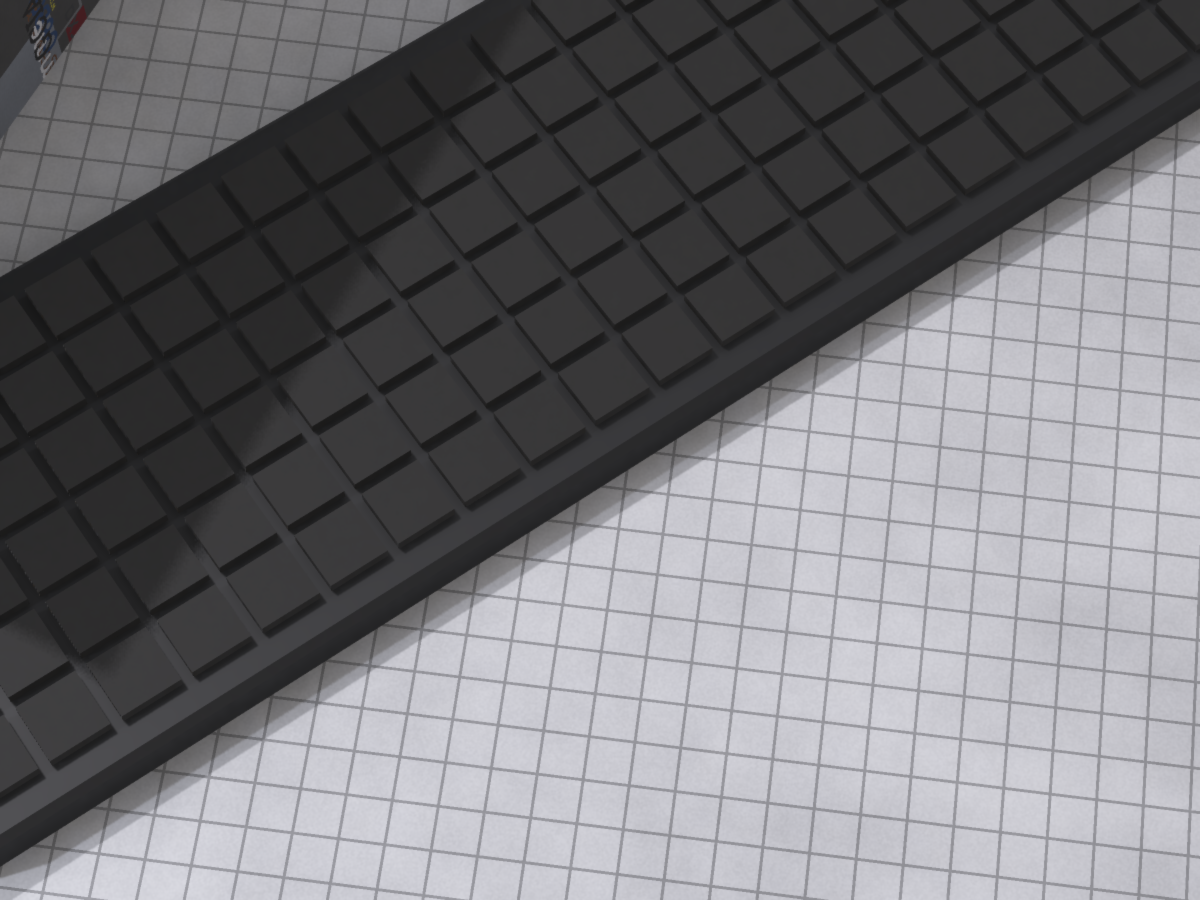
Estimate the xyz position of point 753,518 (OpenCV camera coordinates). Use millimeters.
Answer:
(38, 17, 692)

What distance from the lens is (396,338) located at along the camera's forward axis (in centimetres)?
69.5

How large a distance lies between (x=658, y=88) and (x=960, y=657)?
6.58 inches

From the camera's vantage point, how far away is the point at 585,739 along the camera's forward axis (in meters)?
0.666

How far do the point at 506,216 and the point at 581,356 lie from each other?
0.043 meters

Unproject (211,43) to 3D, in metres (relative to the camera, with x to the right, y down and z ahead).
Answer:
(-0.103, -0.108, 0.753)

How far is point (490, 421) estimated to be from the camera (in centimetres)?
68.8

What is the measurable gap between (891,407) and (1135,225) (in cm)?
8.4

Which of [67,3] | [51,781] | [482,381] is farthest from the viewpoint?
[67,3]

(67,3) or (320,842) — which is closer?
(320,842)

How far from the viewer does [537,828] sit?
65.7cm

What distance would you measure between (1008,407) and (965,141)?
7.0 centimetres

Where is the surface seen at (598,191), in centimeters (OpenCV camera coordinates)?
(0.0, -6.5, 71.4)

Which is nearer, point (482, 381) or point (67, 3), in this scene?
point (482, 381)

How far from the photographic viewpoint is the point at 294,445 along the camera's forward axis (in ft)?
2.247

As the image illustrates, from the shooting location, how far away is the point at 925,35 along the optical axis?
2.409 ft

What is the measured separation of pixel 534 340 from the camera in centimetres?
69.4

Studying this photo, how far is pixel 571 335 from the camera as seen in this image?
0.695 metres

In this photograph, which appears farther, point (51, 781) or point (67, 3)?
point (67, 3)

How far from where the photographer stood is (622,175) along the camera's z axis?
715 millimetres

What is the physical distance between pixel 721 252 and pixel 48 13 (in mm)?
187

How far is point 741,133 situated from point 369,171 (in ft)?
0.312

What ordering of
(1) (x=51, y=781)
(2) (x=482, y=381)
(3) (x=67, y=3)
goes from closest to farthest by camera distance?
(1) (x=51, y=781)
(2) (x=482, y=381)
(3) (x=67, y=3)
